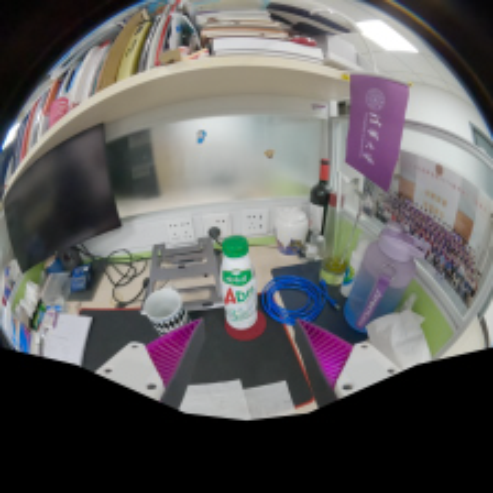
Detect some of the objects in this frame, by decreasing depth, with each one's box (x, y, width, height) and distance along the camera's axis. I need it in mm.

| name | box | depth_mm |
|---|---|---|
| wine bottle | [308, 158, 22, 75] | 518 |
| blue coiled cable | [262, 275, 64, 51] | 436 |
| black desk mat | [271, 262, 97, 81] | 375 |
| red round coaster | [224, 313, 42, 28] | 368 |
| white patterned mug | [141, 288, 48, 47] | 365 |
| black desk mat | [79, 308, 79, 64] | 348 |
| black desk mat | [191, 308, 122, 97] | 315 |
| white yogurt bottle | [220, 235, 38, 95] | 282 |
| purple water bottle | [343, 222, 84, 110] | 248 |

